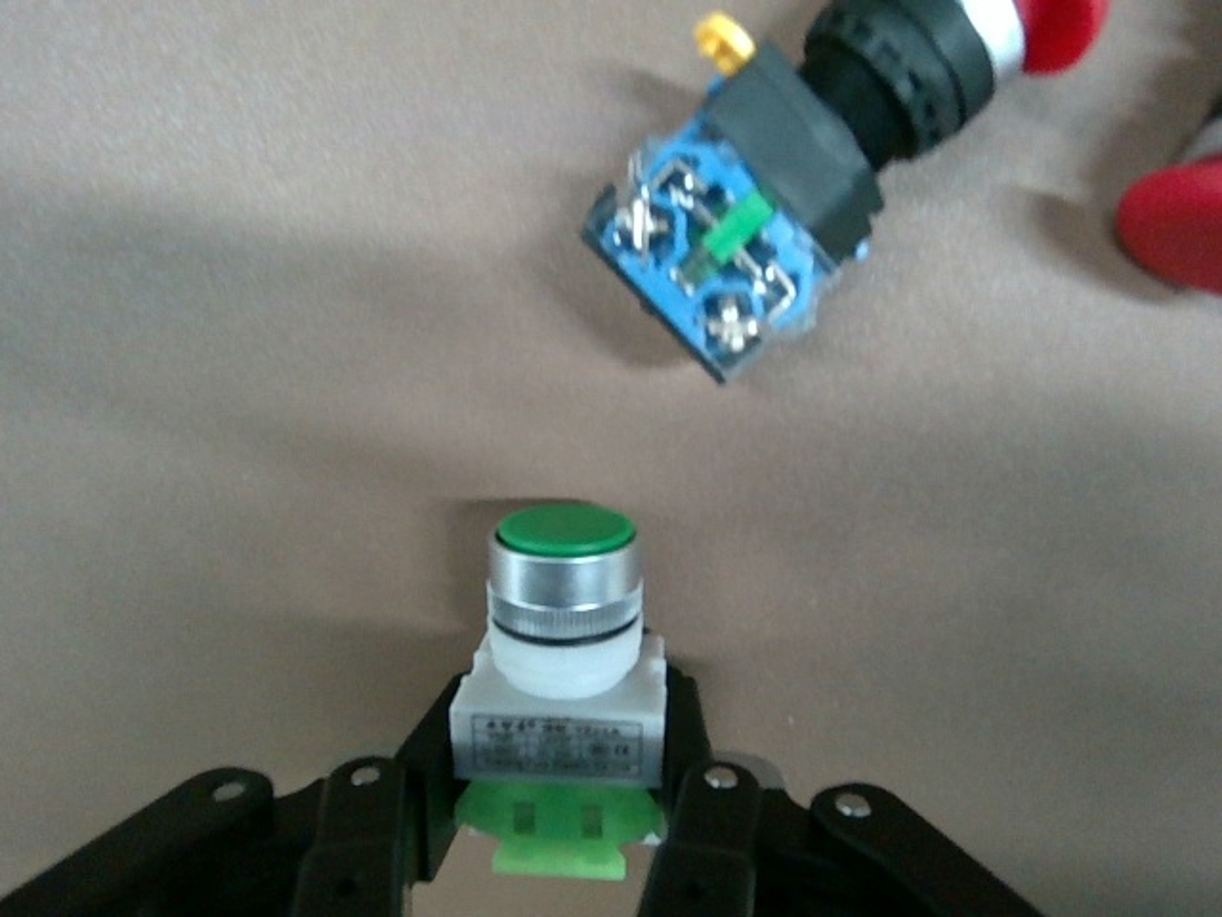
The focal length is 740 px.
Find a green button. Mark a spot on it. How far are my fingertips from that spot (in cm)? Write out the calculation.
Where the fingertips would meet: at (570, 746), depth ~ 16.4 cm
Green button: at (554, 530), depth ~ 13.1 cm
Ahead = object depth - fingertip depth = 13.1 - 16.4 = -3.3 cm
Right of the fingertips ~ -0.1 cm
Down from the fingertips ~ -5.1 cm
Total distance = sqrt(ahead**2 + right**2 + down**2) = sqrt((-3.3)**2 + (-0.1)**2 + (-5.1)**2) = 6.1 cm
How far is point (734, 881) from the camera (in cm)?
8.6
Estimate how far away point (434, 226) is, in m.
0.134
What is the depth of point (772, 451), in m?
0.147
